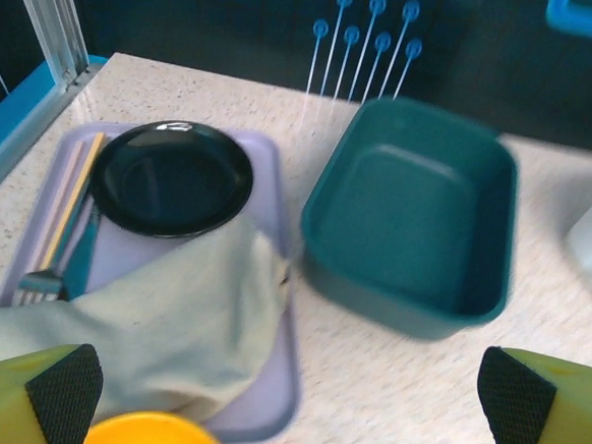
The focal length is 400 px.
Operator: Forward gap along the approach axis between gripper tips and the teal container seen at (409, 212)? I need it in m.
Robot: 0.304 meters
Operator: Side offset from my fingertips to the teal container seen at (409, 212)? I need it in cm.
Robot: right by 12.3 centimeters
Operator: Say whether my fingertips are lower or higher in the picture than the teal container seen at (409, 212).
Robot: lower
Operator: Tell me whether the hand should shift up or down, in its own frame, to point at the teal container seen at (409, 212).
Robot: down
